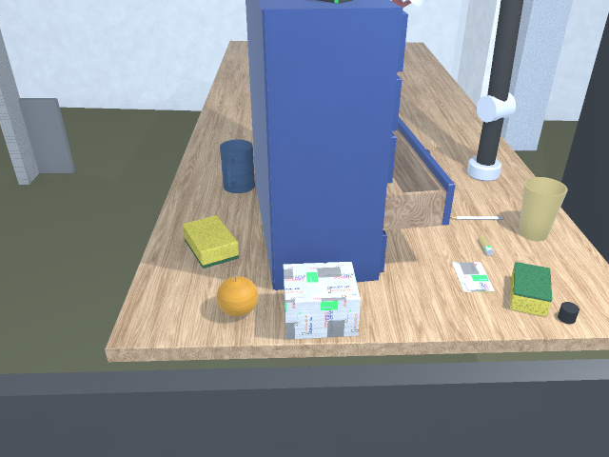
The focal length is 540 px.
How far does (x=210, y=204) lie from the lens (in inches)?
46.44

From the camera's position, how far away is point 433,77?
6.489ft

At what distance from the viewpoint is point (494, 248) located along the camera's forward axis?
1036 millimetres

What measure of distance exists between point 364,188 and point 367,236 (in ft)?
0.30

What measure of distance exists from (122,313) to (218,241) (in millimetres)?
207

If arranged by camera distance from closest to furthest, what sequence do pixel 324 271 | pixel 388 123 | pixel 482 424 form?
pixel 482 424, pixel 388 123, pixel 324 271

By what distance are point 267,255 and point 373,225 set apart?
0.721ft

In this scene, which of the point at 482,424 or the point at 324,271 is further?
the point at 324,271

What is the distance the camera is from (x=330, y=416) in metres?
0.40

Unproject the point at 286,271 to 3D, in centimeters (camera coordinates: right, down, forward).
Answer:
(-2.7, 6.7, 85.1)

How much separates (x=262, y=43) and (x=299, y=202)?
9.49 inches

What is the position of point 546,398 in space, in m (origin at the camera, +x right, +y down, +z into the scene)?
(0.178, 0.125, 0.394)

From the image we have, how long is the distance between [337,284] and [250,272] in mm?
207

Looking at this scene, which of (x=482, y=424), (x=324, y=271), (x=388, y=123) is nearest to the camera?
(x=482, y=424)

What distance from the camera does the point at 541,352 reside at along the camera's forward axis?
5.696ft

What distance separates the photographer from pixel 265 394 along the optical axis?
38.4 cm

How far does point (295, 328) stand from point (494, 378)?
457mm

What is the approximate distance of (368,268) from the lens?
0.93m

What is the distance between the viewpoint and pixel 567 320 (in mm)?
848

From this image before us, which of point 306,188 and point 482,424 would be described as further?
point 306,188

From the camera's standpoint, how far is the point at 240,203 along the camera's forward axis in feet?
3.88

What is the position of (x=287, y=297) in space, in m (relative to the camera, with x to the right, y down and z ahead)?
(-0.024, 0.101, 0.797)
